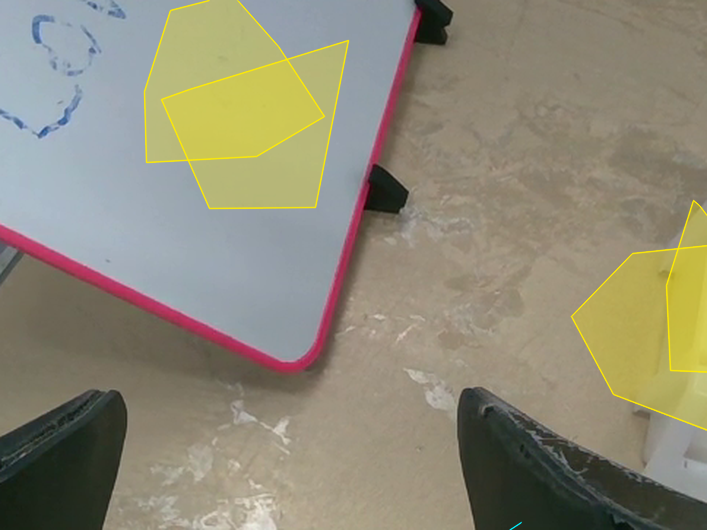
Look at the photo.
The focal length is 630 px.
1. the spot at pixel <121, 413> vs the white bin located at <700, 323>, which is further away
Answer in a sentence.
The white bin located at <700, 323>, it's more distant.
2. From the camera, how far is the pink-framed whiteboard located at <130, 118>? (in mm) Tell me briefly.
295 millimetres.
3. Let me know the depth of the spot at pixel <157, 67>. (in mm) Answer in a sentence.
I'd say 309 millimetres.
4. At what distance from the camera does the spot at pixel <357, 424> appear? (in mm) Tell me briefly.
350 millimetres, roughly.
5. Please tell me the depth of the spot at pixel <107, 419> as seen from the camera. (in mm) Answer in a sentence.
It's roughly 131 millimetres from the lens.
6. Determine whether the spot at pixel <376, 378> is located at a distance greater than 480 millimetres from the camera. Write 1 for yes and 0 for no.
0
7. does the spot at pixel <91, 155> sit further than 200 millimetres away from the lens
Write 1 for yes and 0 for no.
1
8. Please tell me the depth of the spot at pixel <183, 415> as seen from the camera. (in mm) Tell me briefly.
About 356 millimetres from the camera.
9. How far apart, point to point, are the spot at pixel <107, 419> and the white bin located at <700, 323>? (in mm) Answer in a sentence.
It's about 264 millimetres.
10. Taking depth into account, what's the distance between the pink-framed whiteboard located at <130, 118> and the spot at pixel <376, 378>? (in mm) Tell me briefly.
About 192 millimetres, straight-line.
